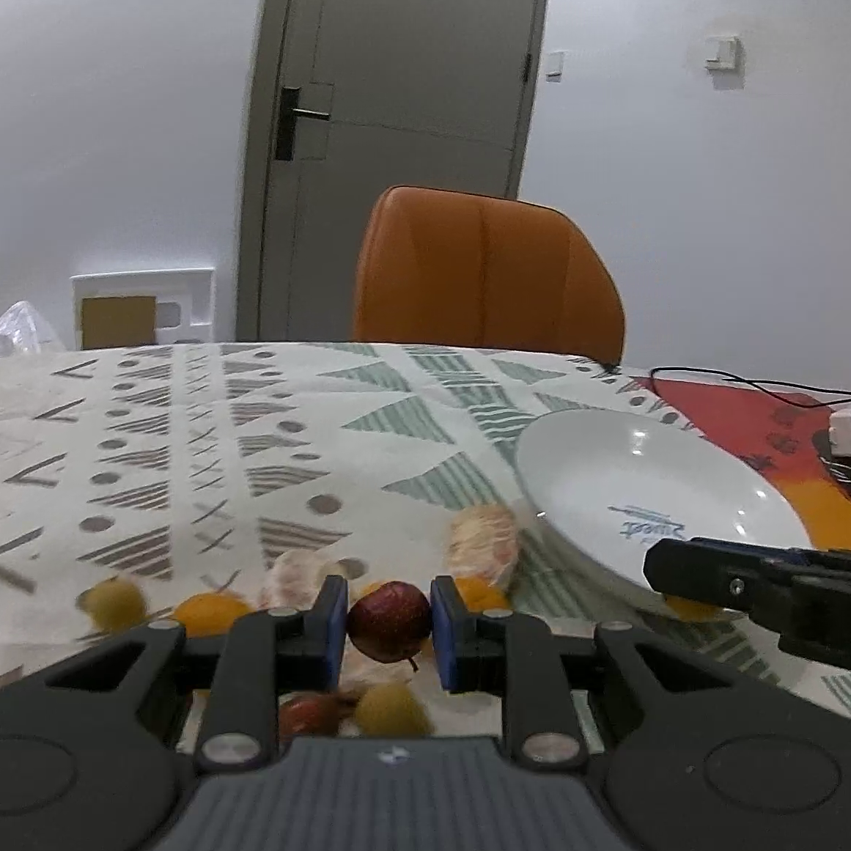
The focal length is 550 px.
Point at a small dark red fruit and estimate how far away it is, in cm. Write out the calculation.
Location: (391, 627)
Edges: (356, 645), (428, 602)
Size in pixels = √((428 − 356)² + (645 − 602)²) = 84 px
Physical size ≈ 2.1 cm
Depth = focal length × physical size ÷ size in pixels = 550 × 2.1 ÷ 84 = 13.8 cm
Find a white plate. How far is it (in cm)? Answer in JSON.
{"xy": [615, 481], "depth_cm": 35.9}
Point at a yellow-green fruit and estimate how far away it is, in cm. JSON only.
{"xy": [387, 709], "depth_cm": 18.1}
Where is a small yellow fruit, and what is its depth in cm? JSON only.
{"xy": [207, 613], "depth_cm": 18.6}
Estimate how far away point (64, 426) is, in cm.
34.2
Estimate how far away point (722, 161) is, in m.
0.854
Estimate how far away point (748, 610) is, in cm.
12.9
